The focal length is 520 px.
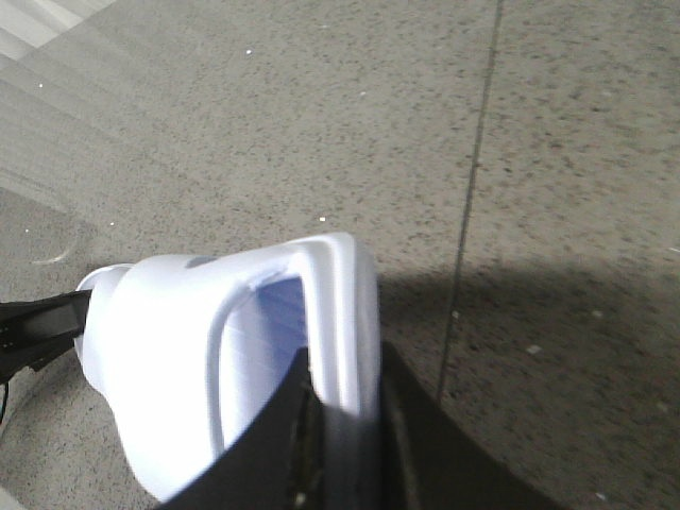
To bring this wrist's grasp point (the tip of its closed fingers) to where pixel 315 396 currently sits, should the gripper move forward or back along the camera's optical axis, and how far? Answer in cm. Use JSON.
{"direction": "back", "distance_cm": 2.5}

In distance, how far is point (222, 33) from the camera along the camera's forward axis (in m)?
0.552

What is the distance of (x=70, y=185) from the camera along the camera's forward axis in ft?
2.149

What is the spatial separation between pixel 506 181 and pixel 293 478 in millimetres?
243

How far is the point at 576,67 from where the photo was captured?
28.1 cm

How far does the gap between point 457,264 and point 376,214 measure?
68 millimetres

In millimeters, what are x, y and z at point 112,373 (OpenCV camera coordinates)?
(-75, 44, 176)

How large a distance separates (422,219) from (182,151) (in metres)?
0.297

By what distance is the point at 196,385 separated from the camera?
15.2cm

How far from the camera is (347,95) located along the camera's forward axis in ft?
1.276

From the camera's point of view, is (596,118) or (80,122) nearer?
(596,118)

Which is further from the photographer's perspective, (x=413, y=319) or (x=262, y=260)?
(x=413, y=319)

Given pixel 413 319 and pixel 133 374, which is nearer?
pixel 133 374

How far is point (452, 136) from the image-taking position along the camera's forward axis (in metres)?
0.315

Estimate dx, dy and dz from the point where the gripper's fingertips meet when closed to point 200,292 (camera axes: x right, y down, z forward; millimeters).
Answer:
(-43, -17, 38)

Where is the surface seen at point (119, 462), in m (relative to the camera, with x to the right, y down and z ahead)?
(-0.163, 0.165, 0.396)

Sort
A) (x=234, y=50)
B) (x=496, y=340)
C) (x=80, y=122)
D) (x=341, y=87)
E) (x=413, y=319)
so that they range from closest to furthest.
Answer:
(x=496, y=340) → (x=413, y=319) → (x=341, y=87) → (x=234, y=50) → (x=80, y=122)

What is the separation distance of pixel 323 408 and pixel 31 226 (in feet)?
2.340

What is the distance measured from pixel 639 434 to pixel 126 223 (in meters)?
0.469

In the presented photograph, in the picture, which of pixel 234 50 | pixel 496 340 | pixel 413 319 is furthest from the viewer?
pixel 234 50

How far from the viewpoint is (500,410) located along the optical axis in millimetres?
240

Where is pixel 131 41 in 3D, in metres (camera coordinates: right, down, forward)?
(-0.275, -0.269, 0.707)

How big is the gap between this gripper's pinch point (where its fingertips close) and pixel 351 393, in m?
0.025

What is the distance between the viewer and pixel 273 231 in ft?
1.263

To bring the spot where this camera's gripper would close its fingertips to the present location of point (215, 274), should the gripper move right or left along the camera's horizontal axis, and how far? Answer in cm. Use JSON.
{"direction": "left", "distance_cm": 3.9}

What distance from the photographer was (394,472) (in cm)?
8.1

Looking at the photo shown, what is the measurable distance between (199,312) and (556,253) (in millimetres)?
176
